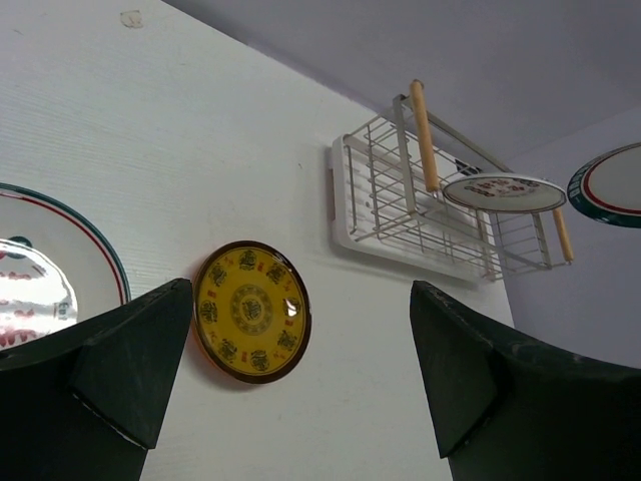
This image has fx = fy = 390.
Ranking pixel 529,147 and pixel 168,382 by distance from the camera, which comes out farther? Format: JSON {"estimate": "pixel 529,147"}
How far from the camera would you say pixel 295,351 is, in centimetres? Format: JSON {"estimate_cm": 43.8}
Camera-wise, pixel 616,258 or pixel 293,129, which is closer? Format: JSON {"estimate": "pixel 293,129"}
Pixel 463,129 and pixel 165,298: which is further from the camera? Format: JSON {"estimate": "pixel 463,129"}
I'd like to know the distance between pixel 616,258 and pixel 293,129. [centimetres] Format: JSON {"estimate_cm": 70.5}
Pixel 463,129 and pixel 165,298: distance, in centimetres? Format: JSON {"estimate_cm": 84.5}
